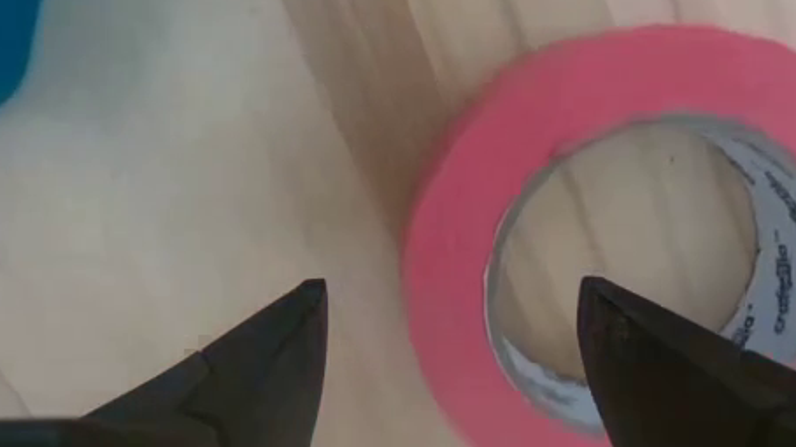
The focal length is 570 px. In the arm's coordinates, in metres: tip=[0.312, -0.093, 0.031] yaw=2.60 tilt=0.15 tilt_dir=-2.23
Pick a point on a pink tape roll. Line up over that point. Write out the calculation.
Pink tape roll: at (710, 78)
Spot straight below the gripper: (451, 277)
Error right in the image ≈ 0.053 m
Error up in the image ≈ 0.042 m
Image right, in the arm's axes = (cos(yaw), sin(yaw)) = (cos(2.60), sin(2.60)) = (-0.857, 0.516)
Image up, in the arm's axes = (-sin(yaw), cos(yaw)) = (-0.516, -0.857)
Move = error right × image right + error up × image up = 0.053 × (-0.857, 0.516) + 0.042 × (-0.516, -0.857) = (-0.067, -0.009) m
Goal = tip + move = (0.312, -0.093) + (-0.067, -0.009) = (0.245, -0.102) m
Length of the move = √((-0.067)² + (-0.009)²) = 0.068 m
Lined up to begin with (within 0.02 m)? 0.068 ≥ 0.02, so no
